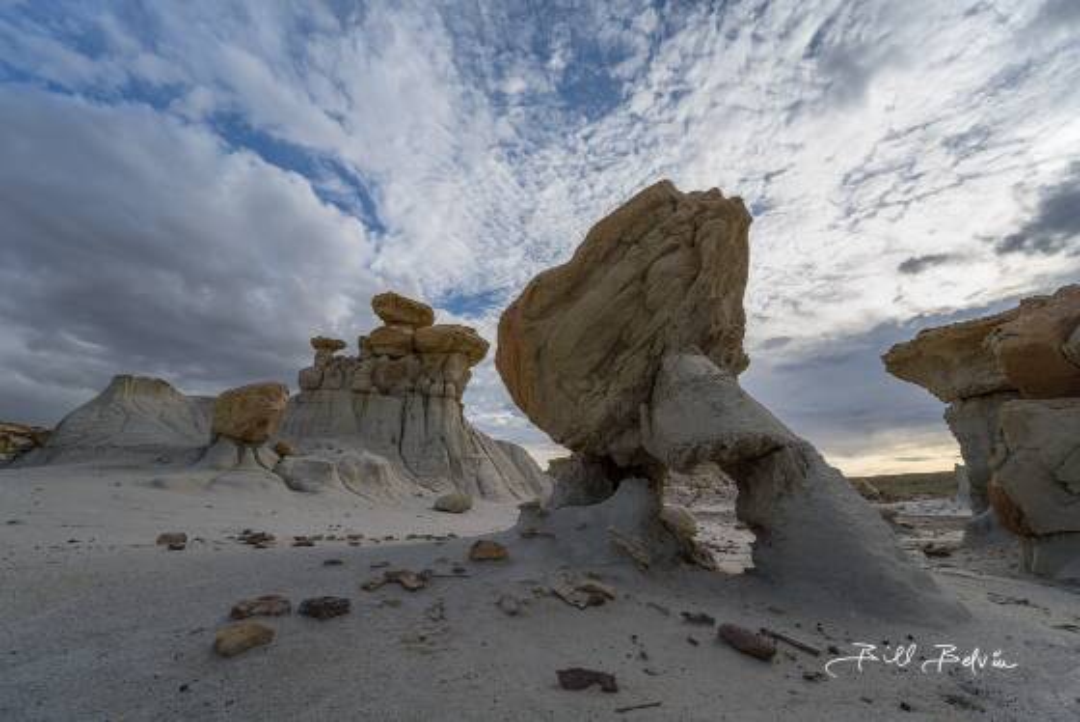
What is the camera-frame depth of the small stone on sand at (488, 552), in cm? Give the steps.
Edge pixels: (468, 551), (508, 551)
True size parallel to the image plane: about 37.3 cm
Size in pixels = 508 - 468 = 40 px
Focal length: about 530 px
Distance from the camera = focal length * true size / size in pixels = 530 * 37.3 / 40 = 494.2 cm
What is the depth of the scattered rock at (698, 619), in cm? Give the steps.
Edge pixels: (680, 616), (715, 620)
True size parallel to the image plane: about 27.1 cm
Size in pixels = sqrt((715 - 680)^2 + (620 - 616)^2) = 35 px
Distance from the camera = focal length * true size / size in pixels = 530 * 27.1 / 35 = 410.4 cm
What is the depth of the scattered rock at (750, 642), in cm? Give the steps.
Edge pixels: (717, 630), (777, 652)
True size parallel to the image plane: about 43.2 cm
Size in pixels = sqrt((777 - 717)^2 + (652 - 630)^2) = 64 px
Distance from the camera = focal length * true size / size in pixels = 530 * 43.2 / 64 = 357.8 cm
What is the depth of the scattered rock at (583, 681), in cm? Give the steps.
Edge pixels: (556, 677), (617, 681)
True size parallel to the image plane: about 34.4 cm
Size in pixels = sqrt((617 - 556)^2 + (681 - 677)^2) = 61 px
Distance from the camera = focal length * true size / size in pixels = 530 * 34.4 / 61 = 298.9 cm
